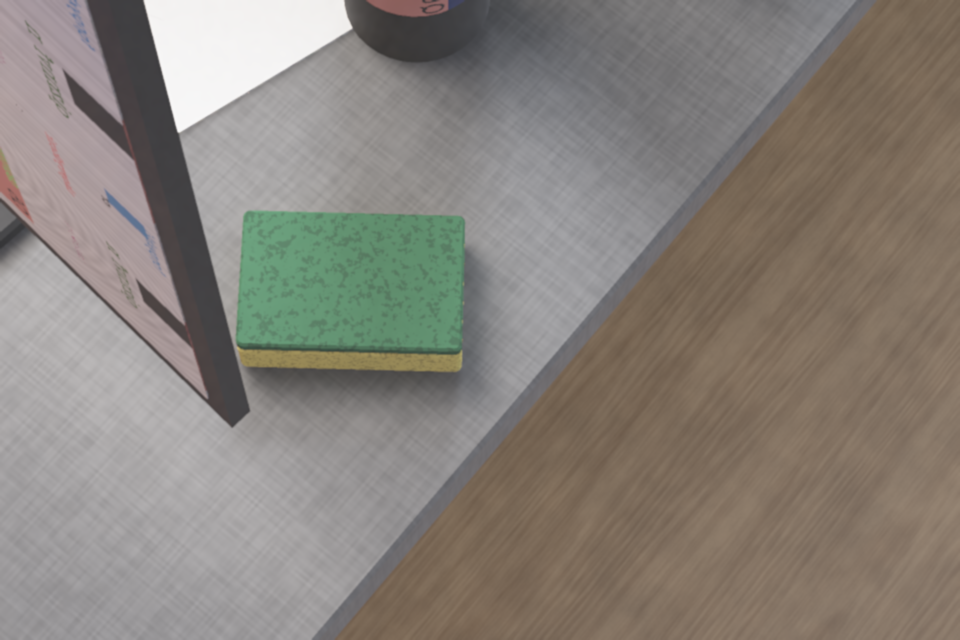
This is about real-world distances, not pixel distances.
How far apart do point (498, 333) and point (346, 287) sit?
0.211 feet

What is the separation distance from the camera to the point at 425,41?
35.90 inches

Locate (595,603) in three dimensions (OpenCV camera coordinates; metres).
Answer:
(0.075, 0.185, 1.495)

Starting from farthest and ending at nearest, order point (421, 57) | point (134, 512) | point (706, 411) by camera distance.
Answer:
1. point (706, 411)
2. point (421, 57)
3. point (134, 512)

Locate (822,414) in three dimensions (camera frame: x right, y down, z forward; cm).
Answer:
(23.0, 6.4, 154.2)

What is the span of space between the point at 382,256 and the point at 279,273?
40 millimetres

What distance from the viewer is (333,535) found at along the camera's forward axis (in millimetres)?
862

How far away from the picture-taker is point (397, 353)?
0.865 meters

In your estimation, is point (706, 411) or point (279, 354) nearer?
point (279, 354)

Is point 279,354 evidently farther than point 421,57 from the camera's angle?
No

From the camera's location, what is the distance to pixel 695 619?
58.75 inches

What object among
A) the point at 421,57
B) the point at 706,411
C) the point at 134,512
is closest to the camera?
the point at 134,512

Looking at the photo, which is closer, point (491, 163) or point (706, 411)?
point (491, 163)

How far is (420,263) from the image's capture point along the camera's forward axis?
0.872m

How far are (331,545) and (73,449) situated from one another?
0.106 metres

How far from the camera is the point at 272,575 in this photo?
0.856 m

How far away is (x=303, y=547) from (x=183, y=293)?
10.14 inches

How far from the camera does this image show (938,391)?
1549 mm

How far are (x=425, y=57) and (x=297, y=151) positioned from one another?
0.211ft

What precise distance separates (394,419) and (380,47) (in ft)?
0.509

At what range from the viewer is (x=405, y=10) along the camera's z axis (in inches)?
34.93

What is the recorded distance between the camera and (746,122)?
0.924 meters

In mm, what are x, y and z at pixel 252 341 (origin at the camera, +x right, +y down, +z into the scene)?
(-85, 8, 860)
